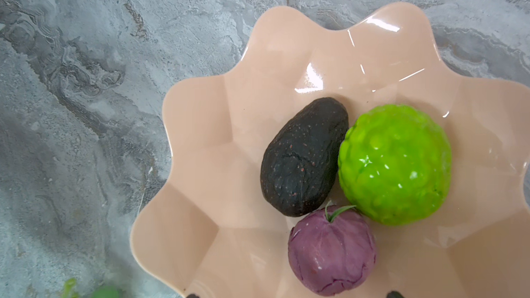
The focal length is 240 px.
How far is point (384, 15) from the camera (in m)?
0.17
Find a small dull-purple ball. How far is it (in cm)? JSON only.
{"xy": [331, 250], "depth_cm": 14.0}
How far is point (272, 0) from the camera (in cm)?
27.5
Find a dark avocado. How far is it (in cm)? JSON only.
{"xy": [298, 169], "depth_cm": 16.1}
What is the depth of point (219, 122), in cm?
18.9
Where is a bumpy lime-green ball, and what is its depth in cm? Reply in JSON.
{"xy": [394, 160], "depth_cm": 13.2}
